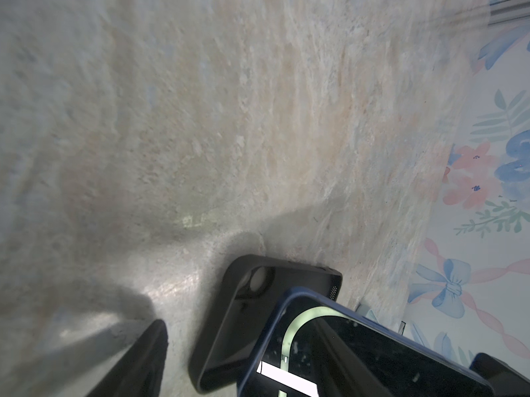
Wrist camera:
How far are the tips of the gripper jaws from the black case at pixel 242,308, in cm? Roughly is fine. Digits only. 4
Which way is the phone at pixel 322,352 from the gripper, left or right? right
